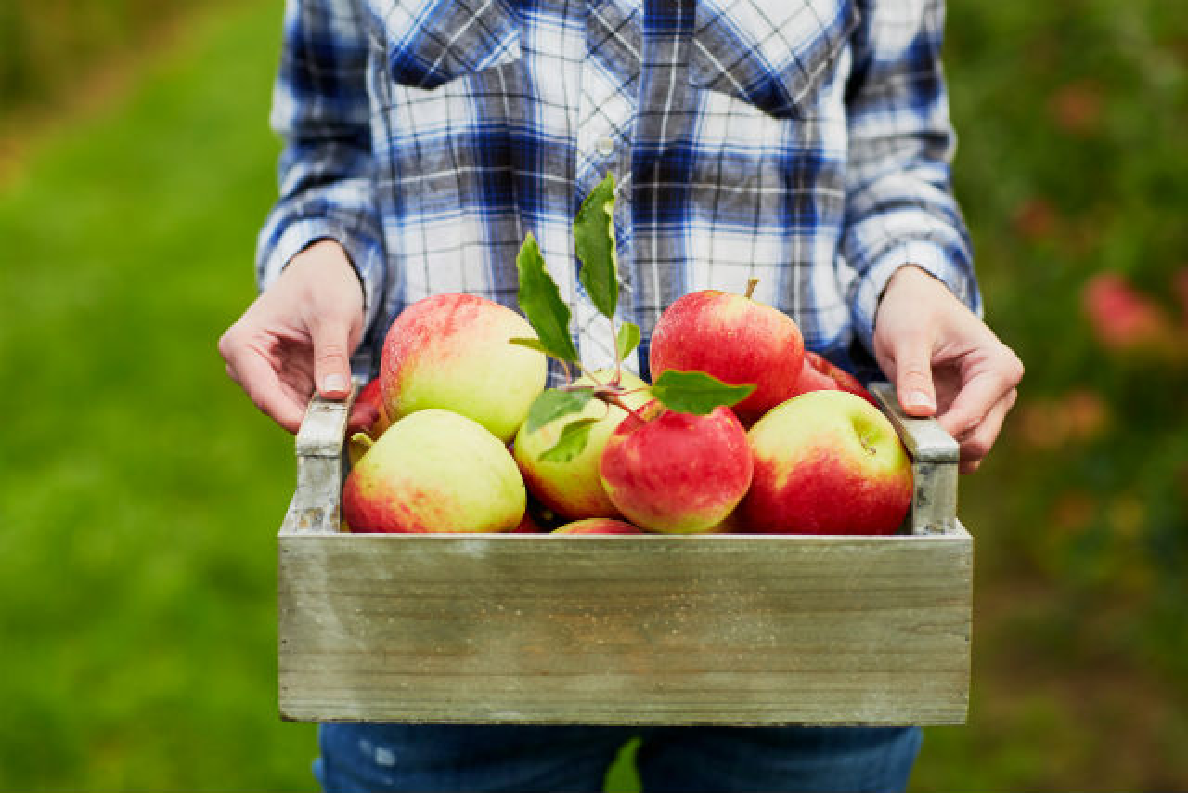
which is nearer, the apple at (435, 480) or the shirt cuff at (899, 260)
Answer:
the apple
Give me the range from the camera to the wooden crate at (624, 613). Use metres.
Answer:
about 0.878 metres
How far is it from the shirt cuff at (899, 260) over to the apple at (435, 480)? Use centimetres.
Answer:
about 32.4 centimetres
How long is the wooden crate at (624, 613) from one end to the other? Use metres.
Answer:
about 0.312 metres
